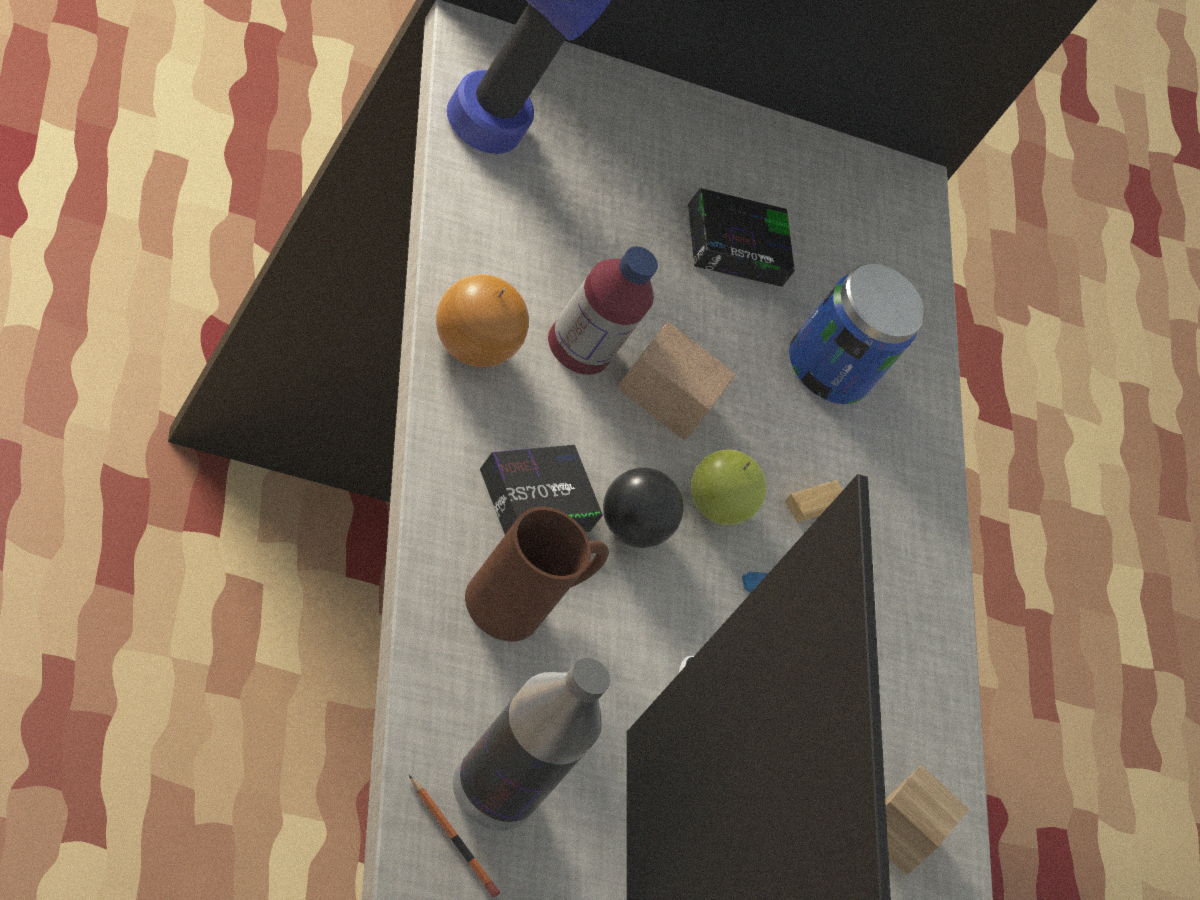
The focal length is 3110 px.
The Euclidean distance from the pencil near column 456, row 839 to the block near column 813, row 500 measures 0.51 m.
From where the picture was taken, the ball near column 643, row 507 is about 2.54 m away.
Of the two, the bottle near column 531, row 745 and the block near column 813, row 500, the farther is the block.
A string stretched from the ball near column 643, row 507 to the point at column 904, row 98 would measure 0.61 m.
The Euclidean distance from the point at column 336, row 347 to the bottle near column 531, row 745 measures 1.06 m.
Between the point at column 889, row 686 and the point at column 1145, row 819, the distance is 1.18 m.
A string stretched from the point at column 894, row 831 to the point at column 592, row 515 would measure 0.35 m.
